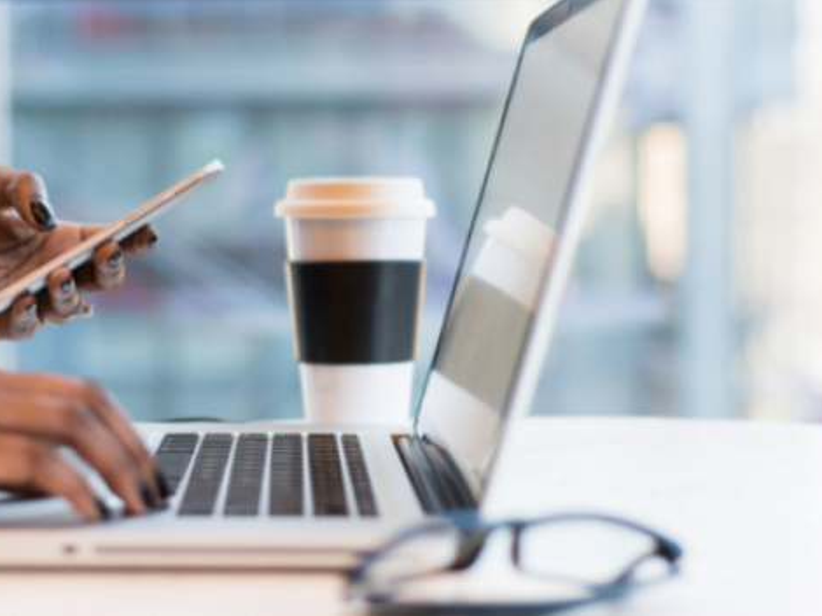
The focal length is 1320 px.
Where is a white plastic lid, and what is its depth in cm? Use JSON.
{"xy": [355, 198], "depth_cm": 78.4}
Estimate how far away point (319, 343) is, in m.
0.791
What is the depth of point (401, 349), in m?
0.797
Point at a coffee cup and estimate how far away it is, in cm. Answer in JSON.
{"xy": [355, 293], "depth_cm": 78.3}
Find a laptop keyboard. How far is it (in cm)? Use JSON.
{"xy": [268, 475], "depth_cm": 55.7}
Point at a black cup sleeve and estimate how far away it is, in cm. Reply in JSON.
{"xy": [355, 310], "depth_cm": 78.5}
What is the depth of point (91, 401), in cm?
50.6
